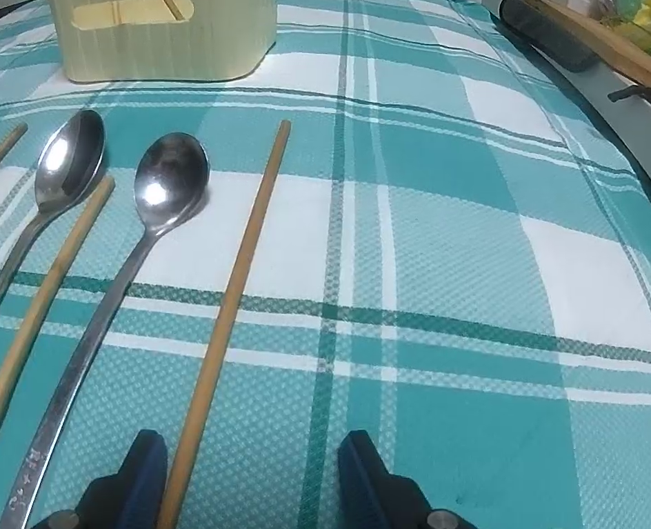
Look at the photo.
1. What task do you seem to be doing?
I seem to be sorting or picking up spoons and chopsticks, perhaps to put them in the container.
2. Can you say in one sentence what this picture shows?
Metal spoons and wooden sticks that look like chopsticks lie on a teal and white checked cloth, with a pale container behind them and my two dark gripper fingers in front.
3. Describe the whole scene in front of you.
A teal and white checked cloth covers the surface, and two metal spoons and some thin wooden sticks lie on its left side. A pale yellowish-green container with a cutout in its side stands at the back, and part of a wooden-edged item shows at the top right. The two dark tips of my gripper reach in from the bottom edge.
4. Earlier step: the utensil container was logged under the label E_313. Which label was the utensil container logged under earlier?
E_313
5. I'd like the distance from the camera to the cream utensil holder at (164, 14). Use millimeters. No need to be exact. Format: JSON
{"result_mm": 234}
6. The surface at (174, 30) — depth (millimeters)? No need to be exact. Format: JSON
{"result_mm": 243}
